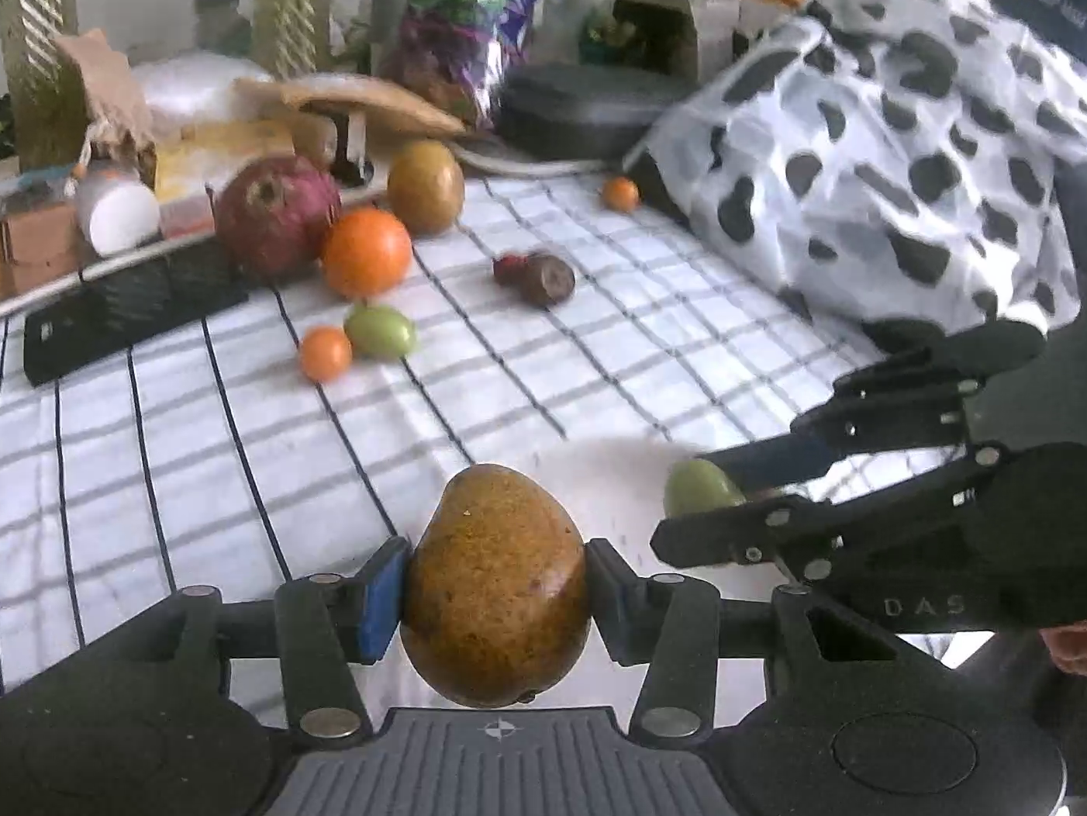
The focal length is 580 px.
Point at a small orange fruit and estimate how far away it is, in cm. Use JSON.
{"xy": [367, 254], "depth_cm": 29.2}
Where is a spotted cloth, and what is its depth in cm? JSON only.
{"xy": [871, 163], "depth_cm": 41.5}
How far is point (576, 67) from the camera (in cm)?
47.4
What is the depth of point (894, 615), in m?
0.10
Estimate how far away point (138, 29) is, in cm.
62.2
